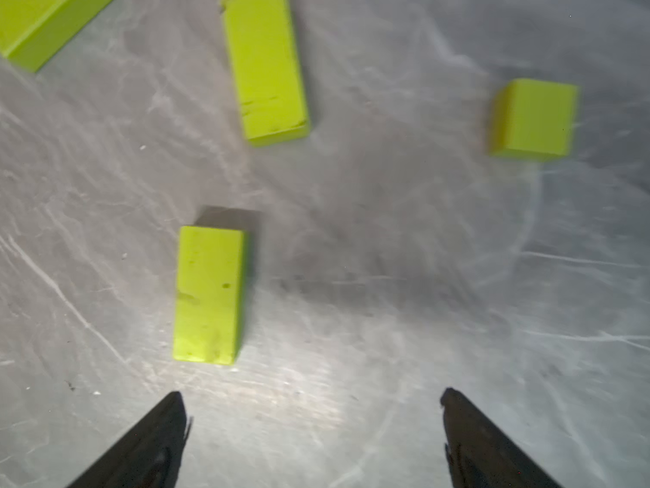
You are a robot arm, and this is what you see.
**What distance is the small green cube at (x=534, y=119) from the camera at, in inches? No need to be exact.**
I'd estimate 5 in.

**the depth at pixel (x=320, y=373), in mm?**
It's roughly 154 mm from the lens.

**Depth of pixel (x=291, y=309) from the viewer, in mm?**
Pixel (x=291, y=309) sits about 152 mm away.

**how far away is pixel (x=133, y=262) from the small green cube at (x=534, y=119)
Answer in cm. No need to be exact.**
I'd say 21 cm.

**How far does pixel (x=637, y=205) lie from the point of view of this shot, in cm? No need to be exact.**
Its depth is about 16 cm.

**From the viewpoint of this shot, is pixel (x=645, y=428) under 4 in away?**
Nope.

